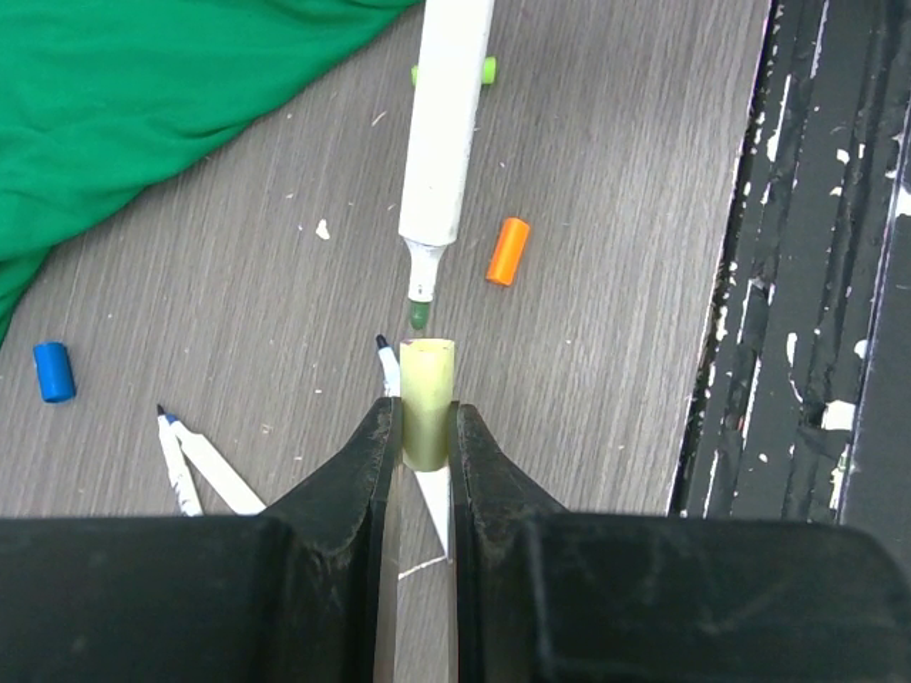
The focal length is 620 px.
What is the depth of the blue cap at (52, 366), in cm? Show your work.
Real size ≈ 3.3 cm
Endpoints: (47, 341), (60, 401)
Size in pixels = sqrt((60 - 47)^2 + (401 - 341)^2) = 61 px
Depth = focal length * real size / size in pixels = 620 * 3.3 / 61 = 33.5 cm
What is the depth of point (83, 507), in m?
0.33
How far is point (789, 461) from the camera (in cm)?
26.0
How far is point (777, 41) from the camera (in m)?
0.28
